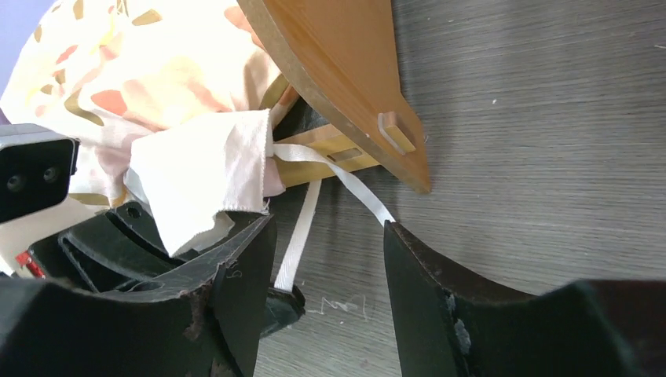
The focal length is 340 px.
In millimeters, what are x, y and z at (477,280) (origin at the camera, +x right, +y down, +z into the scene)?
(35, 22, 83)

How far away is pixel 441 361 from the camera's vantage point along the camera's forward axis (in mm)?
69

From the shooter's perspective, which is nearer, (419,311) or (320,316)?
(419,311)

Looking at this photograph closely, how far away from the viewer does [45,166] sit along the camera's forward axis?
175 millimetres

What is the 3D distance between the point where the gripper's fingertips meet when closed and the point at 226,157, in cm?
6.0

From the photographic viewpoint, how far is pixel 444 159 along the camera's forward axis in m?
0.26

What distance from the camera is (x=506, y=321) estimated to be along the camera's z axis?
1.86 inches

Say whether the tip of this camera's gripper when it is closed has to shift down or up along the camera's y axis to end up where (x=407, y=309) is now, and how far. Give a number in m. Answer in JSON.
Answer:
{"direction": "down", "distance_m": 0.018}

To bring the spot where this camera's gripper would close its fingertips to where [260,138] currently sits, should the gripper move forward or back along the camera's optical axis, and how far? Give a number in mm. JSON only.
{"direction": "forward", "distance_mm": 21}

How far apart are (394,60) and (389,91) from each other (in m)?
0.05

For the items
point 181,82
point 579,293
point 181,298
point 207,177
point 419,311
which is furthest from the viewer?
point 181,82

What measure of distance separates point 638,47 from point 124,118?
31.8 cm

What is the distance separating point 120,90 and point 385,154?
159mm

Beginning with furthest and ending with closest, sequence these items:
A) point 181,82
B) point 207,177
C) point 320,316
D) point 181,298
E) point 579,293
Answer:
point 320,316 > point 181,82 > point 207,177 > point 181,298 > point 579,293

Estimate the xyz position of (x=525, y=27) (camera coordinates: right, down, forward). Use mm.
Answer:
(143, -122, 253)

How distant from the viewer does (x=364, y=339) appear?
252 mm

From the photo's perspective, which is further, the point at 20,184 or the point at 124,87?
the point at 124,87

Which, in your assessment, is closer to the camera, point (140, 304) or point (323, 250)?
point (140, 304)

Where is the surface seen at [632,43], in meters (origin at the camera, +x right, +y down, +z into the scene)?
(0.189, -0.093, 0.214)

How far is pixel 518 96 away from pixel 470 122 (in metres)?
0.04

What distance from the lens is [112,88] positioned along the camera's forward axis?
0.655ft

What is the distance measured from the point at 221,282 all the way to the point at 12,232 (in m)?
0.16

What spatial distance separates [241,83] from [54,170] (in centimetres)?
11.0

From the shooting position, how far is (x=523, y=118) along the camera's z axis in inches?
9.31

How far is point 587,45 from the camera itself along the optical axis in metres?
0.23

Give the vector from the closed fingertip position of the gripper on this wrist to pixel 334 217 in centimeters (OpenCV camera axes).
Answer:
(0.3, 0.8, 14.6)

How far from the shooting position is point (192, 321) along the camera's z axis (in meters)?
0.06
